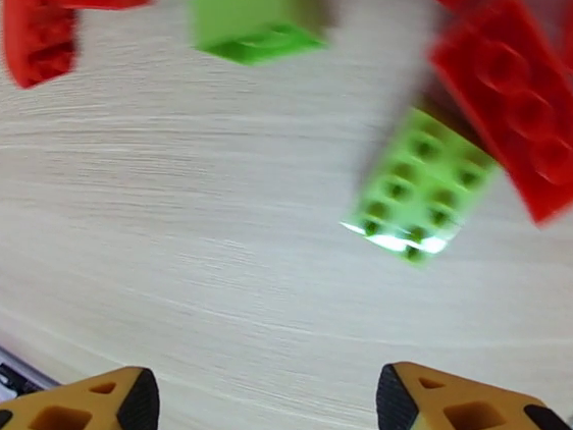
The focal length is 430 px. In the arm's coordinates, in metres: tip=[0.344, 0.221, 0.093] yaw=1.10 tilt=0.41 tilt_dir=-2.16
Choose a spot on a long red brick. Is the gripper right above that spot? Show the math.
Long red brick: pixel (518, 104)
Going straight down, the gripper lands at: (356, 218)
Offset right in the picture: about 0.047 m
Offset up in the picture: about 0.057 m
Picture right, in the arm's axes = (cos(yaw), sin(yaw)) = (cos(1.10), sin(1.10)) = (0.454, 0.891)
Picture up, in the arm's axes = (-sin(yaw), cos(yaw)) = (-0.891, 0.454)
Move = offset right * picture right + offset up * picture up = 0.047 * (0.454, 0.891) + 0.057 * (-0.891, 0.454) = (-0.029, 0.068) m
Goal = tip + move = (0.344, 0.221) + (-0.029, 0.068) = (0.315, 0.289) m
Length of the move = sqrt((-0.029)^2 + 0.068^2) = 0.074 m
Lined up (within 0.02 m)? 0.074 >= 0.02, so no
